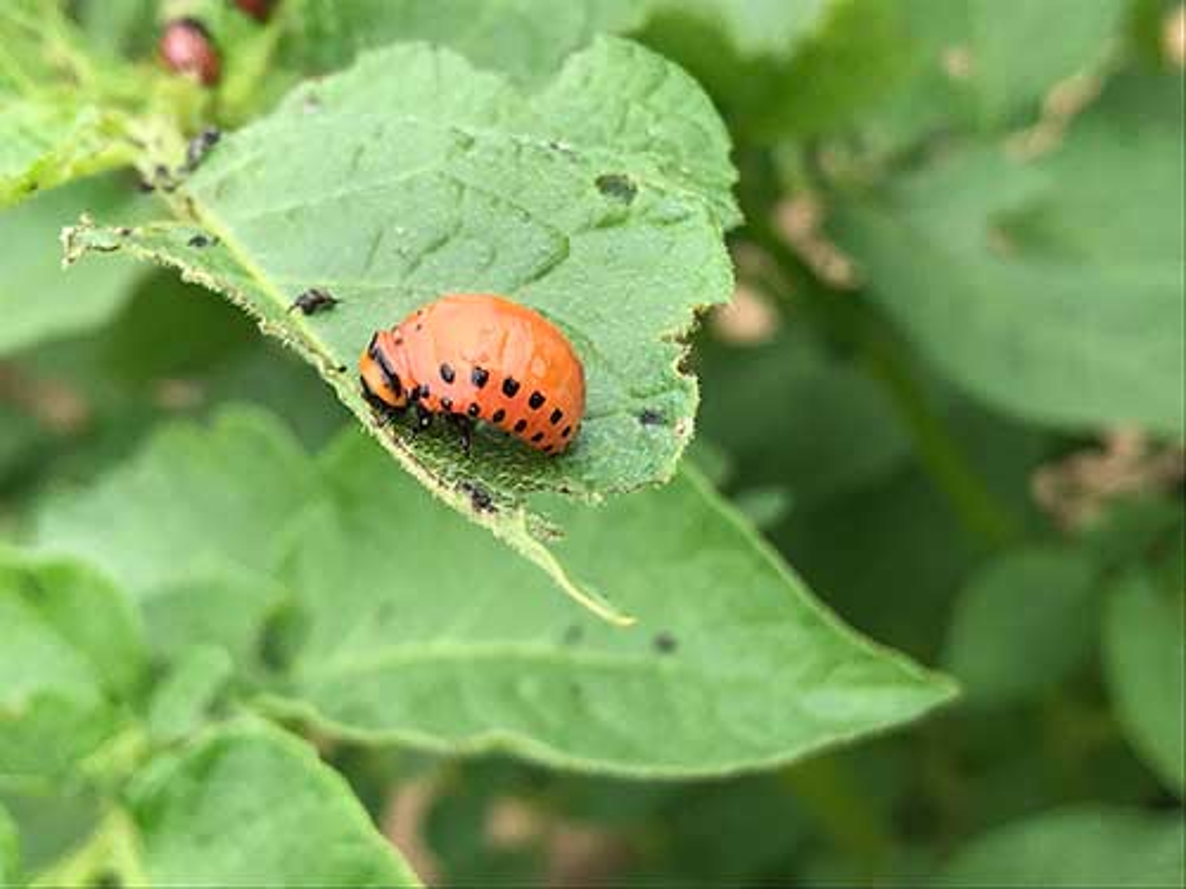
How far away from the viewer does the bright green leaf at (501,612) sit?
around 6.1 in
